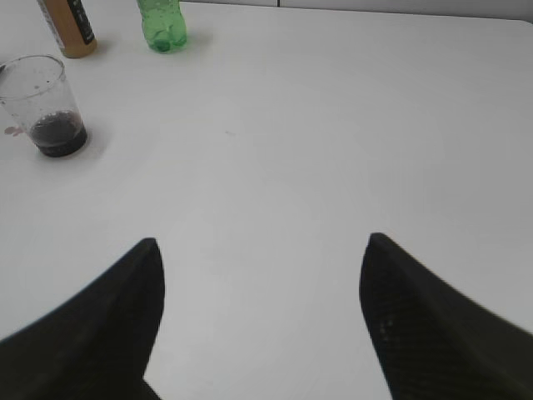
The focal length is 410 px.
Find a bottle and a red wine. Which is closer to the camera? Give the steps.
Bottle: pixel (65, 17), depth ≈ 53.5 cm
Red wine: pixel (58, 133), depth ≈ 42.3 cm
Compare the depths: 42.3 < 53.5
Closer: red wine
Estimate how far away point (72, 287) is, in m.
0.35
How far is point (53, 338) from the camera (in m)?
0.07
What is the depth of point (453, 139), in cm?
46.0
